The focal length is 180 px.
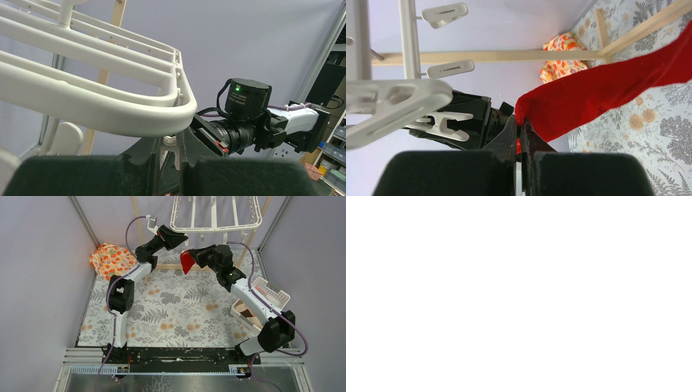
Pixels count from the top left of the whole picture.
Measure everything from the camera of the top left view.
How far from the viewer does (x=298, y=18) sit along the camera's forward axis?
2.482ft

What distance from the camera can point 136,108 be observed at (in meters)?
0.08

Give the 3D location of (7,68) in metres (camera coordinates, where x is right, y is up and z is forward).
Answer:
(-0.073, 0.014, 0.076)

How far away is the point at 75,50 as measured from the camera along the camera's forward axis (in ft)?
0.57

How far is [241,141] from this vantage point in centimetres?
28.0

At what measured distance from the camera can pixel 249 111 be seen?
27.5 cm

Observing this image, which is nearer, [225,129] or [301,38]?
[225,129]

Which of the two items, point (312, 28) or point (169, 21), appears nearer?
point (169, 21)

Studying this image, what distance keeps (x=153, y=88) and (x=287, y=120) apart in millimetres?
515

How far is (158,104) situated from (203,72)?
2.216ft

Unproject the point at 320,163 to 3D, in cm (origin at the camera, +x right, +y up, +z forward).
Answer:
(334.1, -144.7, 396.6)

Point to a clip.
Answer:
(169, 147)

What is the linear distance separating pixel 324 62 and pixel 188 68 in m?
0.66

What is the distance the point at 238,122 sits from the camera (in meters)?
0.29

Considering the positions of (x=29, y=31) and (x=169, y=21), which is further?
(x=169, y=21)

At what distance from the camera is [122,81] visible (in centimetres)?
71.8

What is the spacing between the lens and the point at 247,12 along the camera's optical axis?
0.71 metres

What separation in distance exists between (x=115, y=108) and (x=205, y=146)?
47 mm
